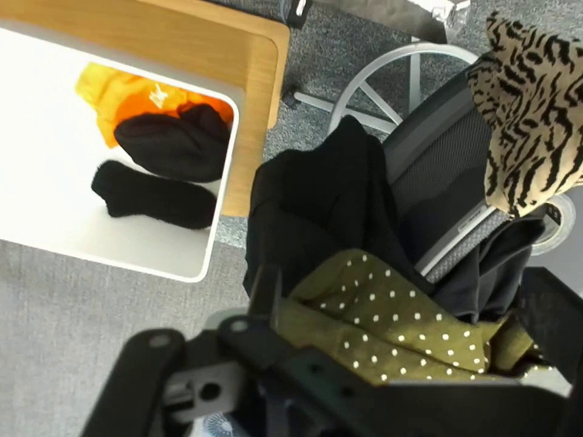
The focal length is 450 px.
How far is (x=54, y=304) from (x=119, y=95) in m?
1.501

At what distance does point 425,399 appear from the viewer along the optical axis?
0.290 feet

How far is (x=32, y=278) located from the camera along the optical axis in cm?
183.2

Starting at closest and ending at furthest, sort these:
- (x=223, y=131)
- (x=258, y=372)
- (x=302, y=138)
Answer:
(x=258, y=372)
(x=223, y=131)
(x=302, y=138)

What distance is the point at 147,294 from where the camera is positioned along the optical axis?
1836 millimetres

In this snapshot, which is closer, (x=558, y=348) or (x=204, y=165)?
(x=558, y=348)

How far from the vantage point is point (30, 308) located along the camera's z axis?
1.902m

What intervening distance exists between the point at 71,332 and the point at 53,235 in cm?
142.6

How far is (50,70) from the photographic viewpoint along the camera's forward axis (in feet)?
2.272

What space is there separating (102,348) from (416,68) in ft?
5.573

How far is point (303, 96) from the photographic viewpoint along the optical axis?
1.325m

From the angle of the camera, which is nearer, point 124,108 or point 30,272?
point 124,108

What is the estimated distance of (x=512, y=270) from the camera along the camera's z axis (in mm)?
368

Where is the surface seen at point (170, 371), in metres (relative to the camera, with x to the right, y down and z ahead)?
(-0.026, 0.034, 0.099)

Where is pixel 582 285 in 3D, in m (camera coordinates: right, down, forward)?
(0.527, 0.122, 0.777)

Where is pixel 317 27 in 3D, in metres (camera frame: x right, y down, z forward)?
(0.079, -0.562, 1.312)

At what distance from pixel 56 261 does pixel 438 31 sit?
169.4cm

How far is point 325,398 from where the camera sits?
82 mm

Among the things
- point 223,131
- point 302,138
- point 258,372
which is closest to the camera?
point 258,372

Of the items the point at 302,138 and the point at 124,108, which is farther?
the point at 302,138

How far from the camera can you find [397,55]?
1.184 m

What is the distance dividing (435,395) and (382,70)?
129.9 centimetres

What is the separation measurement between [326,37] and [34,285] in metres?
1.484
